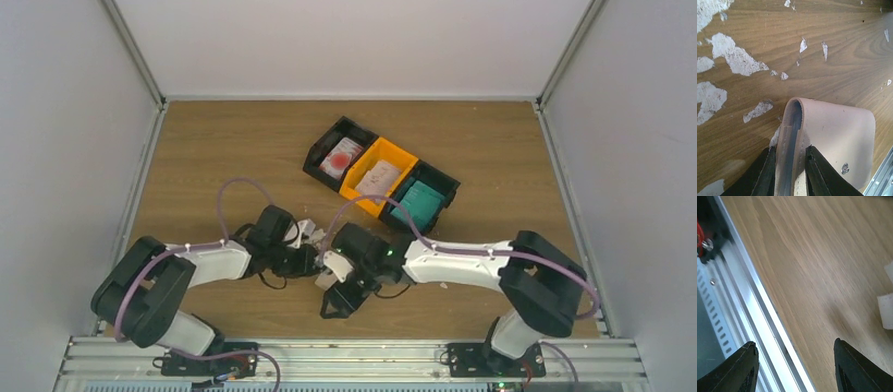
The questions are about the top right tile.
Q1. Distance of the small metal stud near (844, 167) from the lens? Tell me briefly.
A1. Looks like 13.4cm.

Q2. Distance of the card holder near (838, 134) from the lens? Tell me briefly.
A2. Looks like 12.0cm.

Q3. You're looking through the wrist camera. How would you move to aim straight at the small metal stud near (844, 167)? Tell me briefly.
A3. About 4.7cm right and 3.7cm down.

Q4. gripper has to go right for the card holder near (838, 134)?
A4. Yes

